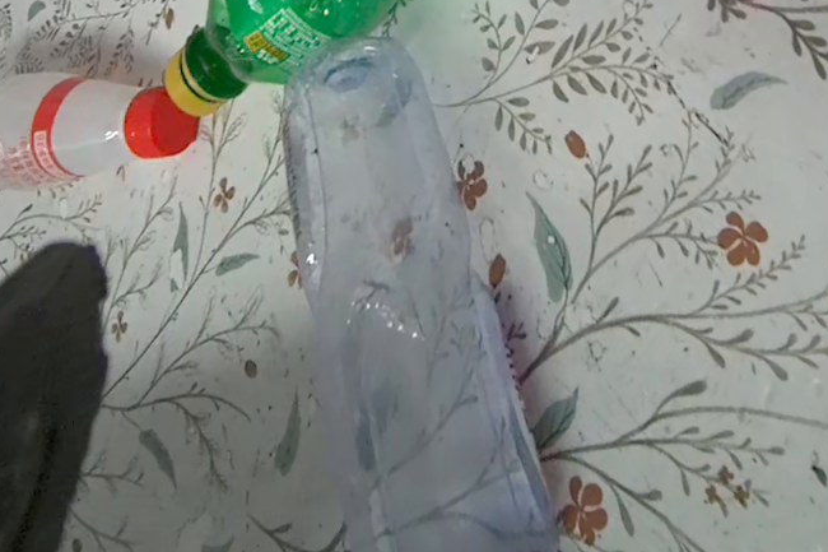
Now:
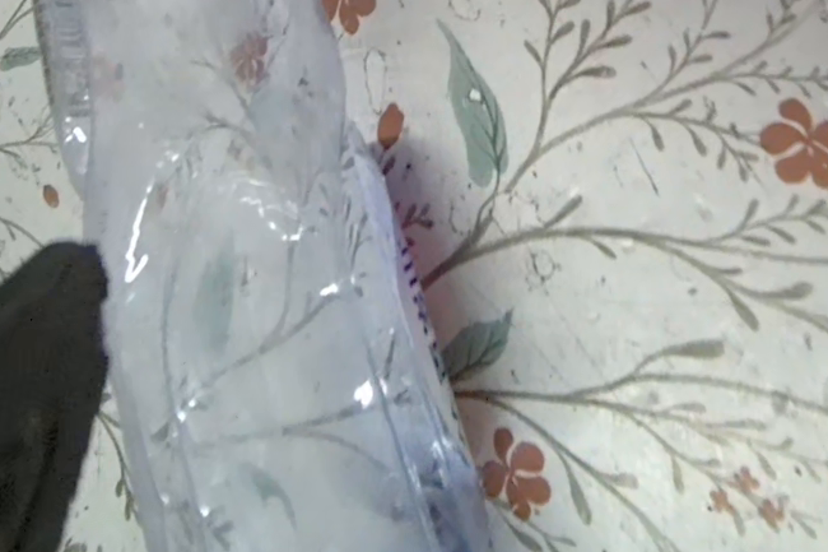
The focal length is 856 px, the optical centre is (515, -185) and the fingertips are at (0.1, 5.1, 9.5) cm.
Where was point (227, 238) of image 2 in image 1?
[385, 375]
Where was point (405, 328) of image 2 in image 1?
[509, 413]
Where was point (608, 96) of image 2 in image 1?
[630, 227]
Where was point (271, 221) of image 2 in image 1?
[415, 356]
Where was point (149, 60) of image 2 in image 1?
[335, 248]
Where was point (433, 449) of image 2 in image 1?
[528, 506]
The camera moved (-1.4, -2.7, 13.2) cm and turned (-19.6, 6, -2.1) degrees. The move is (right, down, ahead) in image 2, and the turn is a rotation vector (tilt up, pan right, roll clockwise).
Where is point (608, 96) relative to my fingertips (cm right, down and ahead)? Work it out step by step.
Match in image 1: (630, 227)
Lens distortion: small, but non-square pixels can throw off triangulation
Depth by eye ≈ 16.7 cm
Right of the camera ≈ 1.8 cm
Down from the camera ≈ 5.1 cm
From the fingertips = (right, down, depth) − fingertips = (1.8, 5.1, 16.7) − (0.1, 5.1, 9.5) = (1.7, 0.0, 7.2) cm
Is that point where the fingertips would close? no
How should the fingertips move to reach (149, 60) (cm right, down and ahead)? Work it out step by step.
Match in image 1: (335, 248)
Lens distortion: small, but non-square pixels can throw off triangulation
Depth by eye ≈ 16.1 cm
Right of the camera ≈ -6.9 cm
Down from the camera ≈ 4.3 cm
From the fingertips = (right, down, depth) − fingertips = (-6.9, 4.3, 16.1) − (0.1, 5.1, 9.5) = (-7.0, -0.8, 6.6) cm
Is that point where the fingertips would close? no
